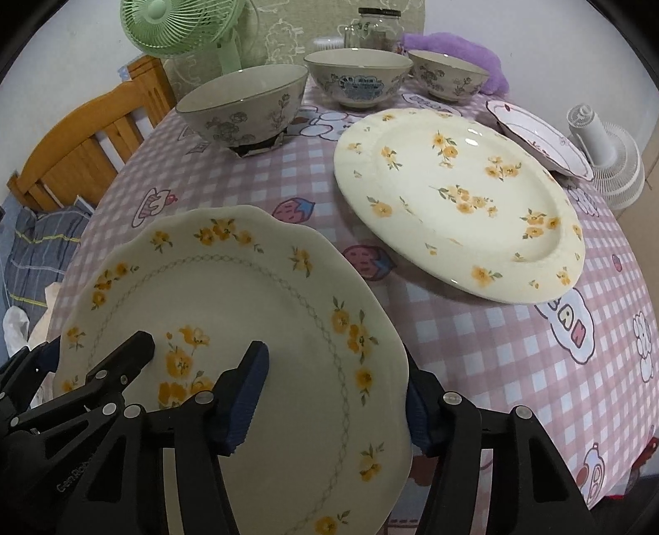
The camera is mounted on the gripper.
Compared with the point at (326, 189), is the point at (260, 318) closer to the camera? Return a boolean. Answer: true
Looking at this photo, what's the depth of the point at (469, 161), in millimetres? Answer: Its depth is about 196 millimeters.
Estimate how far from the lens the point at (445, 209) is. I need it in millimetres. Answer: Close to 168 millimeters.
